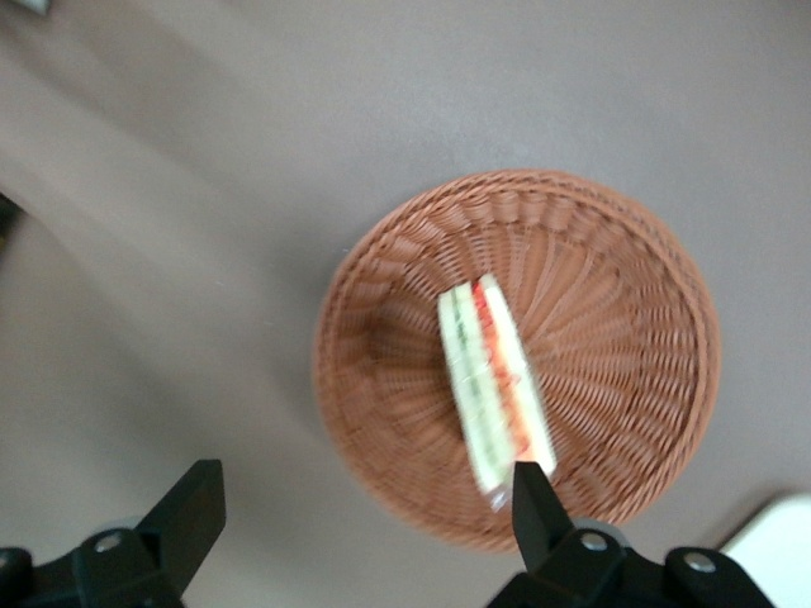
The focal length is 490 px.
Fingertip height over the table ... 252 mm.
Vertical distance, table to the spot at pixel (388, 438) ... 22 mm.
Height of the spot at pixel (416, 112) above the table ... 0 mm.
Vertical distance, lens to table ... 401 mm.
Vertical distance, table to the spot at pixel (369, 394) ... 18 mm.
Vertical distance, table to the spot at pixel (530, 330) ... 16 mm.
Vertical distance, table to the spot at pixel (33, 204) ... 0 mm.
